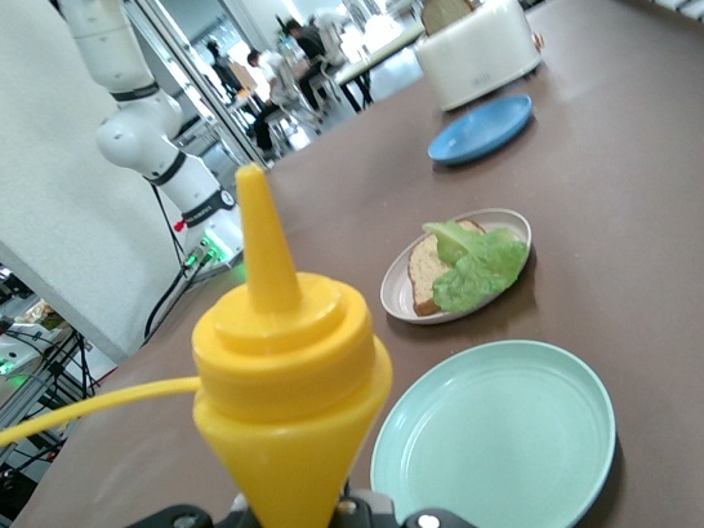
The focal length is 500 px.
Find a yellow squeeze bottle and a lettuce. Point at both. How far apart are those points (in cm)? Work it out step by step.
Yellow squeeze bottle: pixel (293, 363), depth ~ 8.8 cm
Lettuce: pixel (485, 261), depth ~ 53.4 cm
Difference in the image plane ~ 15.4 cm
Depth difference = 53.4 - 8.8 = 44.6 cm
Total distance = sqrt(difference in the image plane**2 + depth difference**2) = sqrt(15.4**2 + 44.6**2) = 47.2 cm
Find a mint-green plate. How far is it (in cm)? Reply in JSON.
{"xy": [499, 440], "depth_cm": 39.8}
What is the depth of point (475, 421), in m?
0.42
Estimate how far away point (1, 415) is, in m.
1.36
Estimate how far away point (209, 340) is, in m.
0.09
